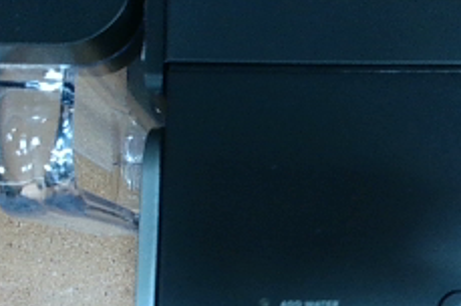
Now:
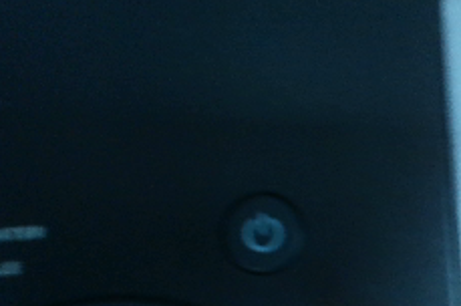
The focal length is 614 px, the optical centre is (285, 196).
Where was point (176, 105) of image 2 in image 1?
[413, 236]
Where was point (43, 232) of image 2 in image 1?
[337, 304]
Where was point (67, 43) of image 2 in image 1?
[354, 199]
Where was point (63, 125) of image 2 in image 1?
[351, 245]
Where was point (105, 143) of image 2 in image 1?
[374, 256]
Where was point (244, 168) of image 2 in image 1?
[452, 275]
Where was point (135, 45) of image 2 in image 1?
[391, 200]
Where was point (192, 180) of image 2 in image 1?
[421, 280]
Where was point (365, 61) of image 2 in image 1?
out of view
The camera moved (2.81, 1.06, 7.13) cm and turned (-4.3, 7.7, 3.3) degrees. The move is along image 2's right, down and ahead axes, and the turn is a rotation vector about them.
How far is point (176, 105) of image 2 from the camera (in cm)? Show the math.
Same point in image 1: (413, 236)
Lens distortion: small
With the camera's turn undone = (413, 236) rotated by (4.3, -7.7, -3.3) degrees = (329, 185)
Disparity in x = 329 - 176 = 153 px
Pixels from centre = 329 - 285 = 44 px
Depth = (focal length × move right - pixels from centre × move ahead) / disparity = (614 × 2.81 - 44 × 7.13) / 153 = (1725.34 - 313.72) / 153 = 1411.62 / 153 = 9.2 cm
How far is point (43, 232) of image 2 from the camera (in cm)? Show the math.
Same point in image 1: (337, 304)
Lens distortion: small
With the camera's turn undone = (337, 304) rotated by (4.3, -7.7, -3.3) degrees = (259, 256)
Disparity in x = 259 - 43 = 216 px
Pixels from centre = 259 - 285 = -26 px
Depth = (focal length × move right - pixels from centre × move ahead) / disparity = (614 × 2.81 - (-26) × 7.13) / 216 = (1725.34 - (-185.38)) / 216 = 1910.72 / 216 = 8.8 cm
